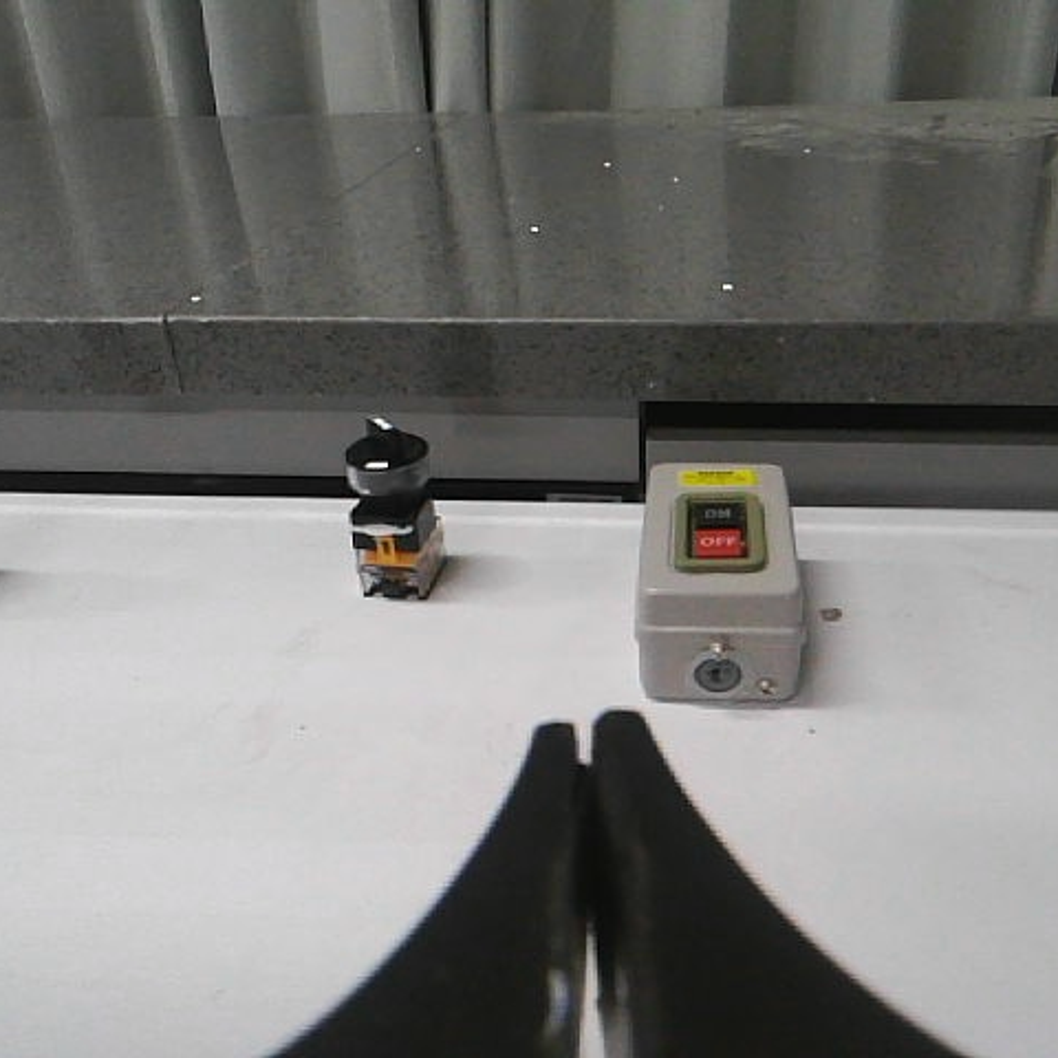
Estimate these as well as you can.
Question: Please work out how wide the grey box is.
Options: 11.7 centimeters | 24.0 centimeters | 5.7 centimeters
Answer: 5.7 centimeters

Question: distance camera the grey box
Options: 124.0 centimeters | 68.7 centimeters | 223.7 centimeters | 38.1 centimeters
Answer: 38.1 centimeters

